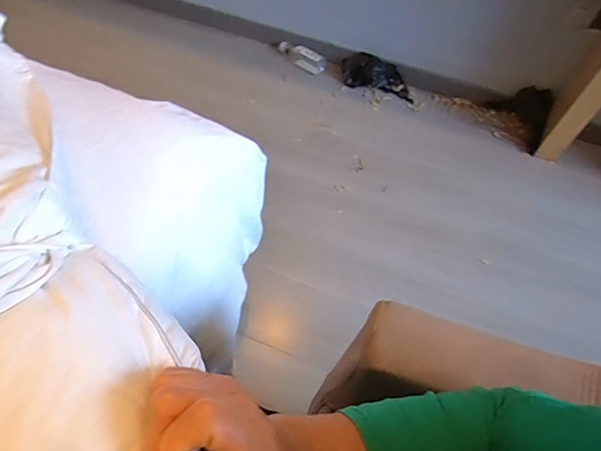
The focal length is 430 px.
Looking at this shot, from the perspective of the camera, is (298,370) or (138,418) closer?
(138,418)

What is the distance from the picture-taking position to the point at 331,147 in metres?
1.457

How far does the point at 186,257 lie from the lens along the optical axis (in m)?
0.644

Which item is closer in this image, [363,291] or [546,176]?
[363,291]

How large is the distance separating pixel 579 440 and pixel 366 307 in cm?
85.1

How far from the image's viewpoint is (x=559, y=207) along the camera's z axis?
53.91 inches

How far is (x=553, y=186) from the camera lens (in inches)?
55.29

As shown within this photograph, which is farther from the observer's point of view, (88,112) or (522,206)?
(522,206)

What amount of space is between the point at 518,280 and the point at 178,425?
125.2cm

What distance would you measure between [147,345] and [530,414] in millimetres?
290

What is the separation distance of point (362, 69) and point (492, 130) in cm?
51.4

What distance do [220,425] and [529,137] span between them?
1.640 metres

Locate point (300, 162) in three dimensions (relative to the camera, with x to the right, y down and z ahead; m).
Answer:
(-0.003, -0.202, 1.389)

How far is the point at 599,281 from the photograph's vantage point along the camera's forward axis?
1.281m

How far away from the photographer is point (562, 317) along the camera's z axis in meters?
1.232

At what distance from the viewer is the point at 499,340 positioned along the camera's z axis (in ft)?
1.634

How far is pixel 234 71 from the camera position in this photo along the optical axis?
4.949ft

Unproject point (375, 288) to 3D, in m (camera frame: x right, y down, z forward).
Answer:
(0.201, 0.173, 1.195)

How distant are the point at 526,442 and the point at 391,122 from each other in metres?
1.334

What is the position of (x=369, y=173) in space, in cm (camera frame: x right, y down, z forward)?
(21.4, -16.5, 140.0)

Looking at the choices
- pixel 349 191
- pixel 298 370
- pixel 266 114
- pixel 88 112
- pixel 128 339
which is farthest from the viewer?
pixel 266 114

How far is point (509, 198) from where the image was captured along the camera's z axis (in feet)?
4.603

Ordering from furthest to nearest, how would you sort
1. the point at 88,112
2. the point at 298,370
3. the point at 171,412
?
the point at 298,370, the point at 88,112, the point at 171,412
